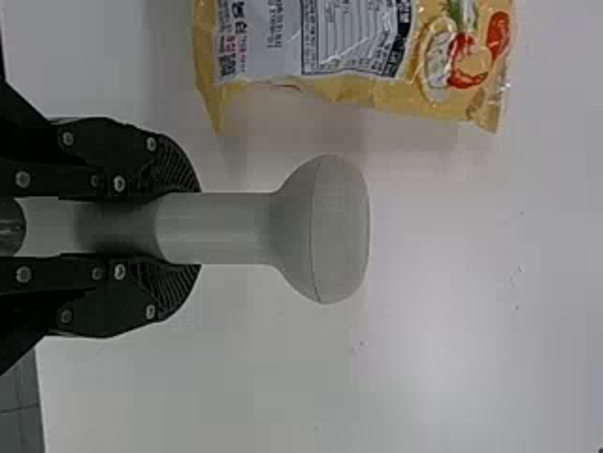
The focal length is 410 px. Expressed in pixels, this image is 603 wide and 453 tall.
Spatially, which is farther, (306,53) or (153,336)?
(153,336)

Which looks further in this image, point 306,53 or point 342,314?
point 342,314

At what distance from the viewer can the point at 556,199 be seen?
1.226ft

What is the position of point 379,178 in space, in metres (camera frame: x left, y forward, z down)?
(-0.061, 0.314, -0.037)

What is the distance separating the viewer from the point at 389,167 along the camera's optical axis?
0.315m

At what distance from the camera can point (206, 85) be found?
24.0 cm

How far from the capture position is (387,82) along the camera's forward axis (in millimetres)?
247

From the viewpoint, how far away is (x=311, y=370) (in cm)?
31.2

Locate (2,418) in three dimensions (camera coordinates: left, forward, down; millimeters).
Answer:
(715, 1027, 460)

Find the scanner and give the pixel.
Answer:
(328, 229)

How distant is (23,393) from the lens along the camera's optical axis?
103.5cm

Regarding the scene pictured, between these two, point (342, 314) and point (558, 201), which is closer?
point (342, 314)

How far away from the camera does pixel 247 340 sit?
294 millimetres

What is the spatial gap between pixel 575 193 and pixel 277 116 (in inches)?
11.93

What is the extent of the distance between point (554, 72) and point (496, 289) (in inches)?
8.12

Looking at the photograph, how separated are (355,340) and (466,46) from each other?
224 mm

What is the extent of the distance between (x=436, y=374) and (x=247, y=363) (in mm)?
168

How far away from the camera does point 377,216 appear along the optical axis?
1.039 feet
